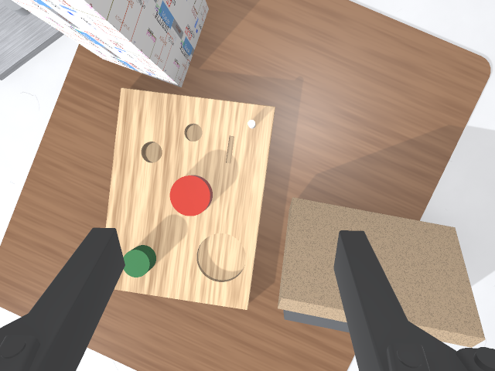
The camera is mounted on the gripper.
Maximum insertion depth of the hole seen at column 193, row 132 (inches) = 0.4
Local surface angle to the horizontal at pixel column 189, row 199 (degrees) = 0
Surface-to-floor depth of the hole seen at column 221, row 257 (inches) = 0.2
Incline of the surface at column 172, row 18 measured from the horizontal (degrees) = 90
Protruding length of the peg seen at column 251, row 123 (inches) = 0.4
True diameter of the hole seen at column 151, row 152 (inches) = 0.8
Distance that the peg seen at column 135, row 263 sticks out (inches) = 0.7
